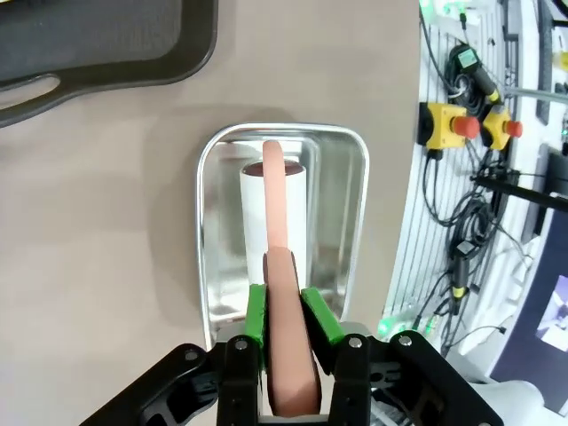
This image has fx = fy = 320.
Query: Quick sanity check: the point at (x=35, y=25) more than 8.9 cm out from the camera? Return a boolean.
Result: true
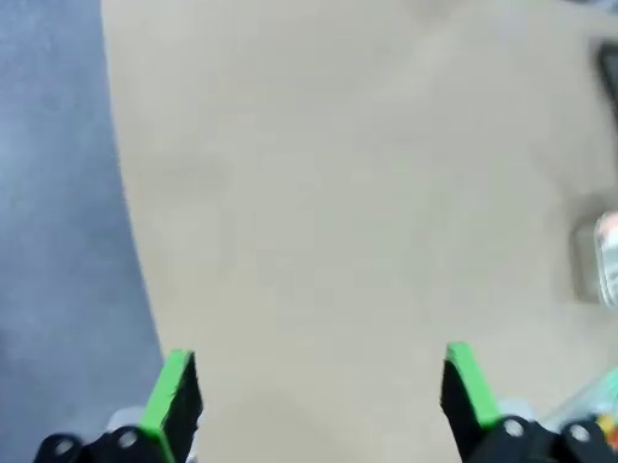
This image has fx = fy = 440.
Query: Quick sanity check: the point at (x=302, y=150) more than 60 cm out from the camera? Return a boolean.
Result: false
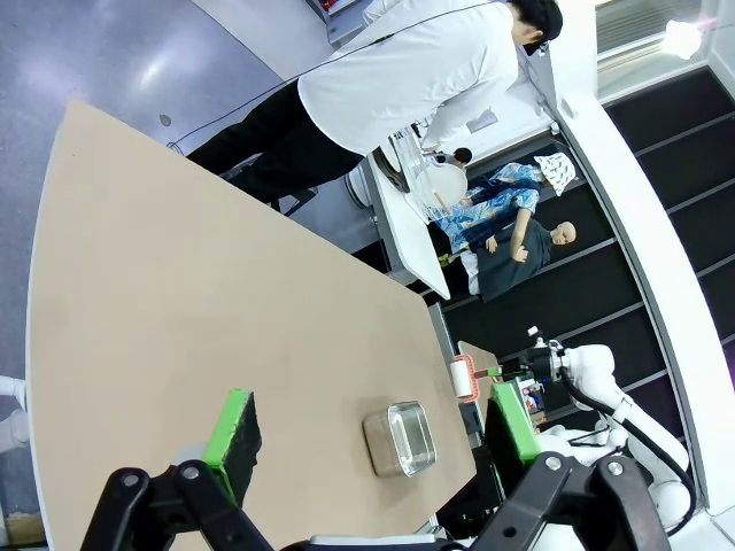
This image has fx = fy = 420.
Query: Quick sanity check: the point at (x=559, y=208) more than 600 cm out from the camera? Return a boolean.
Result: false
